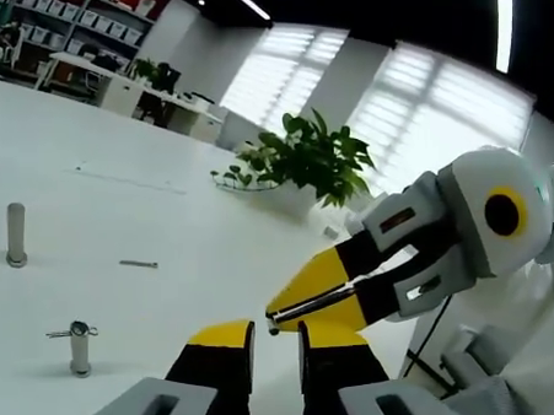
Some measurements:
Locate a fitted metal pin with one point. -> (80, 346)
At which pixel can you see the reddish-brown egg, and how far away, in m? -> reddish-brown egg not found
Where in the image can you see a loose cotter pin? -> (138, 263)
